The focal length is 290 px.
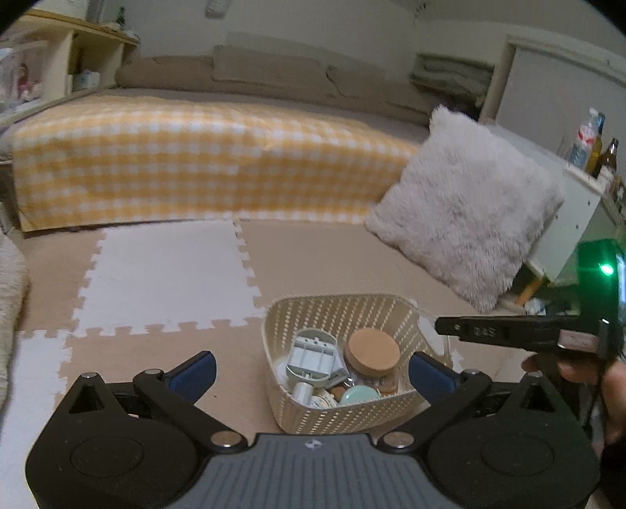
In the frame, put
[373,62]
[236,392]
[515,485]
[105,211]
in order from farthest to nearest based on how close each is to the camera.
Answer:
[373,62] > [105,211] > [236,392] > [515,485]

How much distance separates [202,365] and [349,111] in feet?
5.934

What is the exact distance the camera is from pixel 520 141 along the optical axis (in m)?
0.526

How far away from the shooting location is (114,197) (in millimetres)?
464

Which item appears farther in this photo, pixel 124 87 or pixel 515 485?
pixel 124 87

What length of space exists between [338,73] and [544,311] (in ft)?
6.156

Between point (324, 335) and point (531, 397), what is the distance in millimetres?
284

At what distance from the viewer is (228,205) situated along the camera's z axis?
581mm

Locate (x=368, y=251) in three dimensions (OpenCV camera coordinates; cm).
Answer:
(12.3, -7.4, 62.9)

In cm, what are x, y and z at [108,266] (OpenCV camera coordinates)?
(-35.1, -3.2, 41.5)

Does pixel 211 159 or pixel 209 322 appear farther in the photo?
pixel 211 159

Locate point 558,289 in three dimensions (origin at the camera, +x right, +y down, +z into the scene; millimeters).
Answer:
(635, 11, 552)

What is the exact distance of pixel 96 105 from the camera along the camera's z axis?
0.429m

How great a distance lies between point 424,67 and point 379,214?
190.6 centimetres

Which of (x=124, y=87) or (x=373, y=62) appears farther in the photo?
(x=373, y=62)

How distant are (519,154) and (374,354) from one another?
534 millimetres

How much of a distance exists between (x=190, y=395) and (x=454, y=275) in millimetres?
578

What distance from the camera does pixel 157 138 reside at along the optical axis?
0.417 meters

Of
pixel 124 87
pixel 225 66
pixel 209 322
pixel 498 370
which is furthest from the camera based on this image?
pixel 225 66

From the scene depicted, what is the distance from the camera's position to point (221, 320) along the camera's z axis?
39.4cm

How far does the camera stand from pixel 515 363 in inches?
17.44

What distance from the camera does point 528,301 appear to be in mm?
602

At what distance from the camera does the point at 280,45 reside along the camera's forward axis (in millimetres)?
1428
